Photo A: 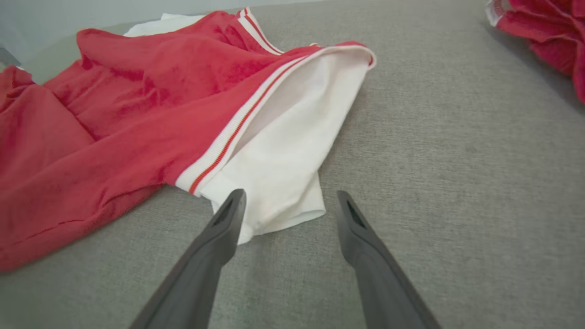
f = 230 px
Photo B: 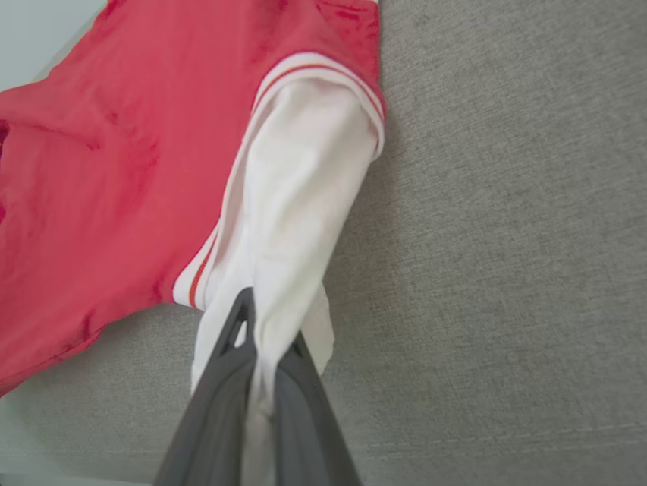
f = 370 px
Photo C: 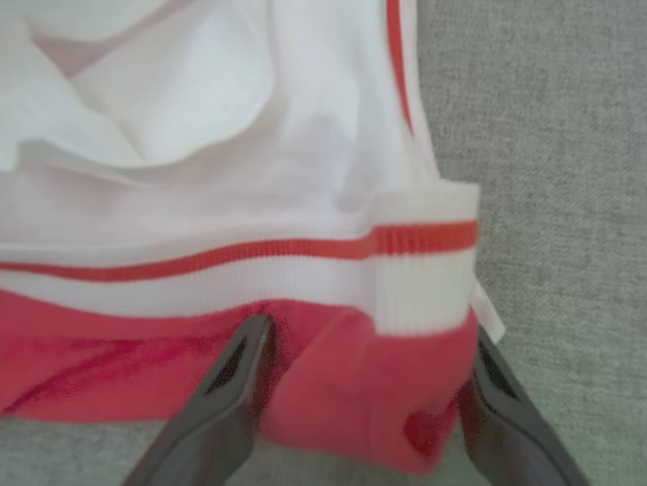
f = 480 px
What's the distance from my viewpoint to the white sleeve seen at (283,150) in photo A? Around 14.0 cm
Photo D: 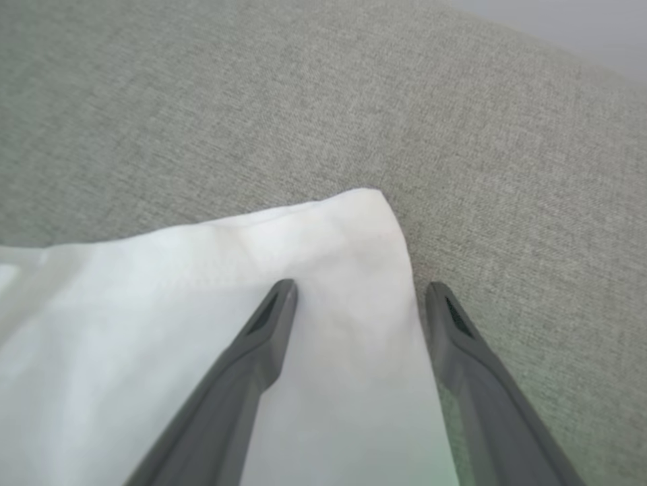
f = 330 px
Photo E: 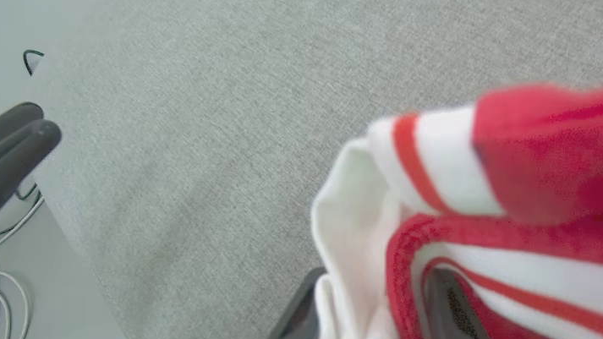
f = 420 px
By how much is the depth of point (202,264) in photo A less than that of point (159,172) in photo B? 14.8 cm
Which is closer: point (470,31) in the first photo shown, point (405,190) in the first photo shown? Point (405,190) in the first photo shown
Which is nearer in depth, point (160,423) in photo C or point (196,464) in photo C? Point (196,464) in photo C
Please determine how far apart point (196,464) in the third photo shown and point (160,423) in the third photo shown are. Around 3.5 cm
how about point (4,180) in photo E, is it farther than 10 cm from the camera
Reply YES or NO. YES
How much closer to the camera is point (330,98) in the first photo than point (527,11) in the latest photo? 3.7 cm
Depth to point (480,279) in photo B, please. Around 14.6 cm
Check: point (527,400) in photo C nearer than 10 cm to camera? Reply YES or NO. YES
